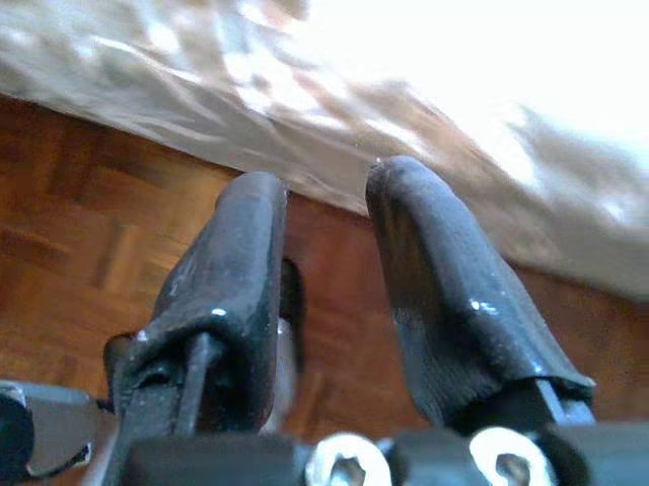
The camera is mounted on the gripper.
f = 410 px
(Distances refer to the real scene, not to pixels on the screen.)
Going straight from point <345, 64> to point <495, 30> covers 9 centimeters.
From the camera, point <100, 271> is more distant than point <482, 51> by 52 centimeters.
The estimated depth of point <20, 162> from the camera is 81 centimeters.
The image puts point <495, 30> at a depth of 23 centimeters.
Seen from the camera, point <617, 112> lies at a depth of 24 centimeters.
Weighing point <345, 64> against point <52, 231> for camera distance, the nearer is point <345, 64>.
